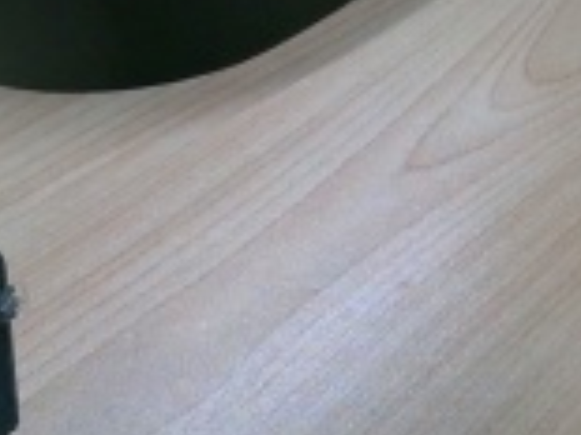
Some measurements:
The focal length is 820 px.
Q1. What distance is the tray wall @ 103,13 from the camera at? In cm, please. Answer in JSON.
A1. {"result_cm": 19}

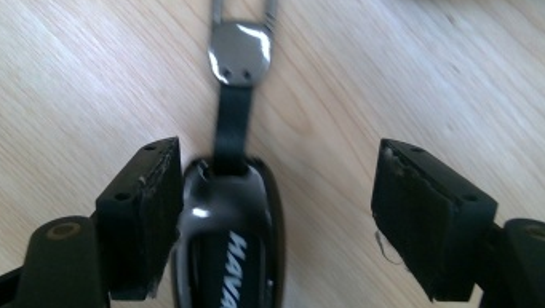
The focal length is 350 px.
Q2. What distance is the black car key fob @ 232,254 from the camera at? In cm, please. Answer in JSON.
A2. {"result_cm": 10}

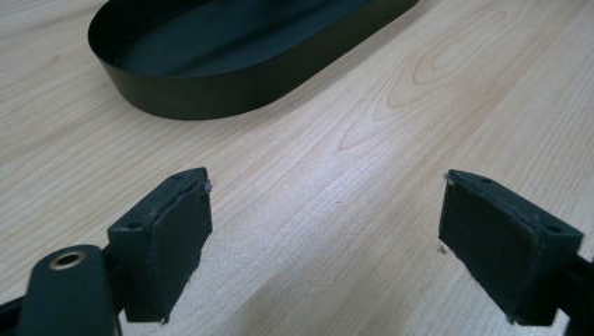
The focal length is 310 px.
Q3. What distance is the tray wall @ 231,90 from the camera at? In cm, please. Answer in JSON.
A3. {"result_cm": 17}

